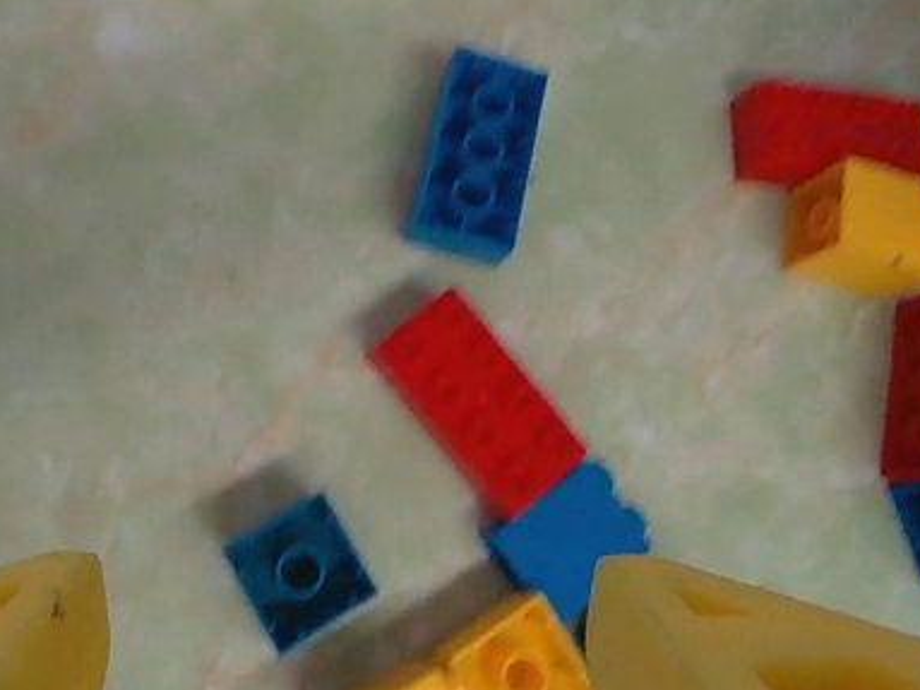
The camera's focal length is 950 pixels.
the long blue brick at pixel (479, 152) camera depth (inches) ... 12.0
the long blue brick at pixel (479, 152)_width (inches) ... 1.4
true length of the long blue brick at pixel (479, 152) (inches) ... 2.7
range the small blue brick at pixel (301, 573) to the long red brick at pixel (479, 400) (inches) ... 2.8
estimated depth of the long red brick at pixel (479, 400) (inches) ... 10.9
